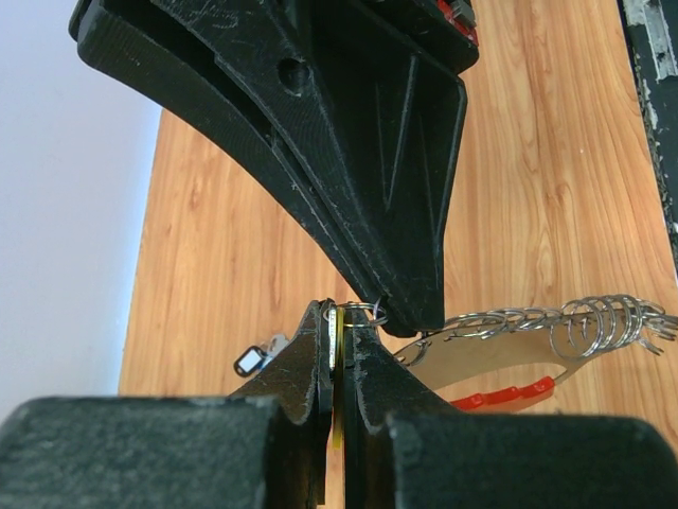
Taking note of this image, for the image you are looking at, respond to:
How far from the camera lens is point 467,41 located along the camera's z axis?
0.137m

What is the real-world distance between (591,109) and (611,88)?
0.062ft

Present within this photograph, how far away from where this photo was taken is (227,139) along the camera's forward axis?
0.422 ft

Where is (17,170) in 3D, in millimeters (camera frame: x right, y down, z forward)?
(-471, -123, 667)

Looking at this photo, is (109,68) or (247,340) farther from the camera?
(247,340)

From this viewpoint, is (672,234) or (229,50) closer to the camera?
(229,50)

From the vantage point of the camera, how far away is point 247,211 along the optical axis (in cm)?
58.4

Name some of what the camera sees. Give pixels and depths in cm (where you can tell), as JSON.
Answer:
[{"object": "red keyring", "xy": [505, 398]}, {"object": "yellow strip", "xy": [334, 350], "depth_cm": 10.6}, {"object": "small silver ring", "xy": [363, 311]}]

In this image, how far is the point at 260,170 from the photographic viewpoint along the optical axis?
131 millimetres

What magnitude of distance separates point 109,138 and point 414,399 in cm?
84.6

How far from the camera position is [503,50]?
39.5 centimetres

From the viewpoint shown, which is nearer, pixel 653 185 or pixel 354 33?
pixel 354 33

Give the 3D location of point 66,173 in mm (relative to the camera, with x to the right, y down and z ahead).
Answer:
(-429, -127, 719)

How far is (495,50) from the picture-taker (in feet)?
1.314

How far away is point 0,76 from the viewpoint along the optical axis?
0.673 metres

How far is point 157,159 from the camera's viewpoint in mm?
802

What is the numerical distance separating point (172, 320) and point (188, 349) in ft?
0.213

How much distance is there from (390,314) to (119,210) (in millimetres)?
753
